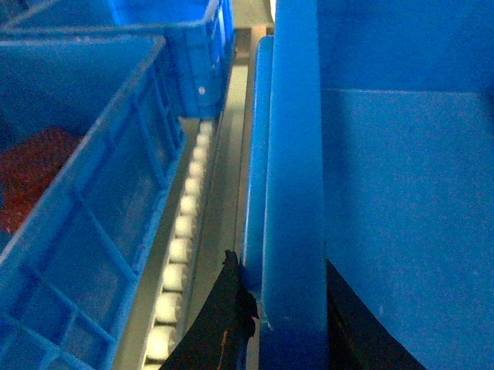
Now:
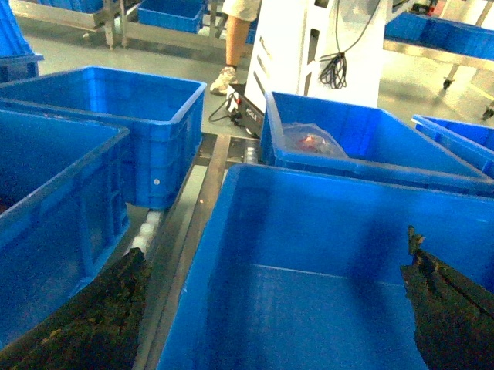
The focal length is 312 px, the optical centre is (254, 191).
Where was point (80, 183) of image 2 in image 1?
[135, 104]
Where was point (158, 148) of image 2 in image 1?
[196, 53]
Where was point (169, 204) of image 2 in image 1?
[218, 112]
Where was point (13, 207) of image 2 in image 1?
[89, 136]
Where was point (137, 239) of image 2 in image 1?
[196, 150]
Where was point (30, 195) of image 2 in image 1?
[98, 122]
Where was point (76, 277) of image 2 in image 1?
[154, 190]
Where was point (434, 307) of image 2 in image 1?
on the gripper
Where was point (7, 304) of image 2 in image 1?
[110, 219]
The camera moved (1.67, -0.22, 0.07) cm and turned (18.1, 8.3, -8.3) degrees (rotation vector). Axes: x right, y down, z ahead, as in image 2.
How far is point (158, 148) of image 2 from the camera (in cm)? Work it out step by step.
In image 1: (196, 53)
Lens distortion: small
With the camera's turn undone = (196, 53) rotated by (-18.1, -8.3, 8.3) degrees = (168, 147)
Disparity in x = 168 - 158 = 10 px
Pixels from centre = 168 - 254 = -86 px
Depth = (focal length * move right - pixels from centre * move ahead) / disparity = (312 * 1.67 - (-86) * 0.07) / 10 = (521.04 - (-6.02)) / 10 = 527.06 / 10 = 52.7 cm
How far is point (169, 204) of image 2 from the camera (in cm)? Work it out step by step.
In image 1: (218, 112)
Lens distortion: small
With the camera's turn undone = (218, 112) rotated by (-18.1, -8.3, 8.3) degrees = (178, 204)
Disparity in x = 178 - 169 = 9 px, too small to triangulate
Depth: about 59.2 cm
